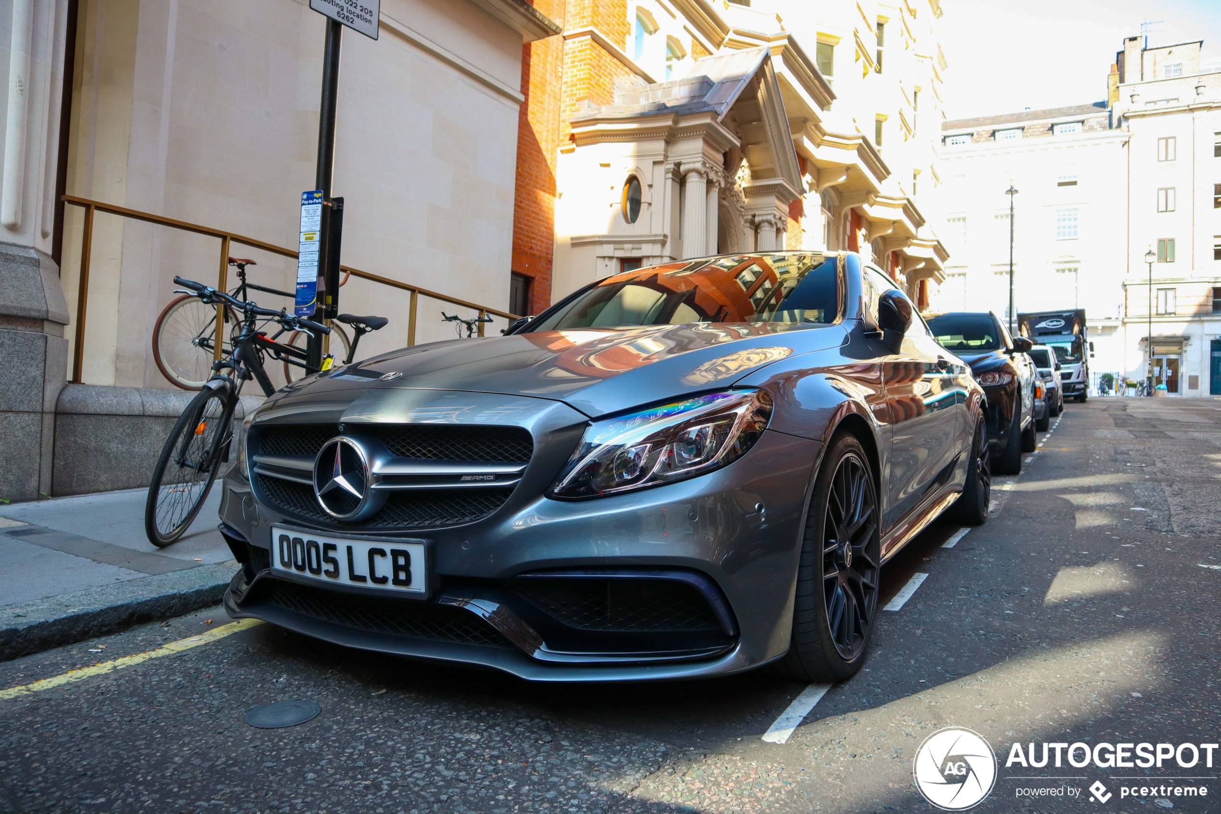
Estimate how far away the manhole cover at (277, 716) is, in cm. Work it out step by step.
Edges: (245, 718), (320, 710)
Real size ≈ 21.3 cm
Apparent size = √((320 − 245)² + (718 − 710)²) = 75 px
Focal length ≈ 840 px
Depth = focal length × real size ÷ apparent size = 840 × 21.3 ÷ 75 = 238.6 cm
